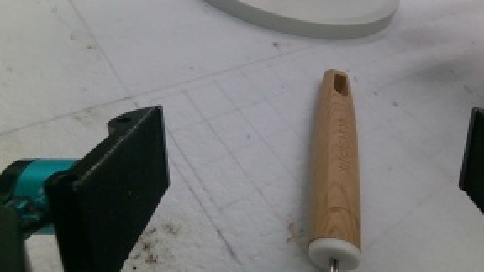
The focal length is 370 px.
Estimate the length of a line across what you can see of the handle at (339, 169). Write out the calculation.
Real size ≈ 2.1 cm
Endpoints: (313, 169), (358, 169)
Apparent size = 358 − 313 = 45 px
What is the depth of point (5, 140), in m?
0.15
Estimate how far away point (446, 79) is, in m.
0.28
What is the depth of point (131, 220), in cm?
7.8
